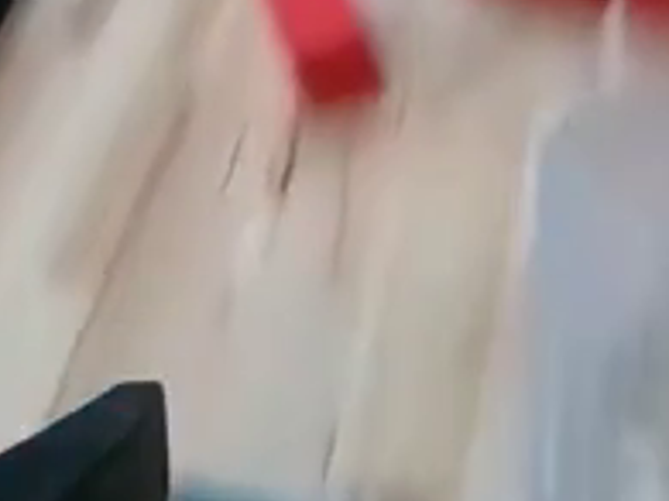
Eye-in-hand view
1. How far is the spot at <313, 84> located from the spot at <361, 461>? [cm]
About 13.9 cm.
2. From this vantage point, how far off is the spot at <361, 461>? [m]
About 0.311 m.
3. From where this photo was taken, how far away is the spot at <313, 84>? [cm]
About 38.5 cm.
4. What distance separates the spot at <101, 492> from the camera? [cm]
About 8.6 cm.
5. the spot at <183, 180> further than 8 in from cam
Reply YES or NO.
YES.
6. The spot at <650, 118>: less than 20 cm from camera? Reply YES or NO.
NO.
